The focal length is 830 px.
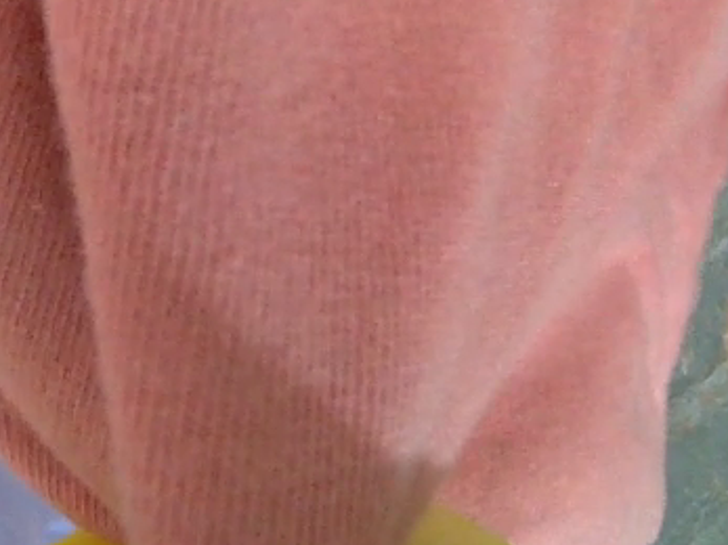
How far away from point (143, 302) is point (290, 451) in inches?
0.58

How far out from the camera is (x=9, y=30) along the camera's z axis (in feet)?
0.206

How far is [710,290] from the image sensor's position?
0.284 metres

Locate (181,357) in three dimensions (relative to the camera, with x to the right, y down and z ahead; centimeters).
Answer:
(-1.3, 0.6, 5.7)

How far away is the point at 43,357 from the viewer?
0.063 m

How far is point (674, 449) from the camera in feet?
0.944

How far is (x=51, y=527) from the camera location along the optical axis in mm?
251

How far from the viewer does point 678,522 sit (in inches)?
11.34

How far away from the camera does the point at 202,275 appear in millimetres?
57

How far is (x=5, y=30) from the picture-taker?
0.063 metres

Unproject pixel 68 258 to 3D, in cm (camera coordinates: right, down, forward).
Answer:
(-2.3, -0.1, 6.3)

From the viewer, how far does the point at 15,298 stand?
6.3 cm

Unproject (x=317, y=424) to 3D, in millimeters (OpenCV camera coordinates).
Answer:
(-3, 11, 60)
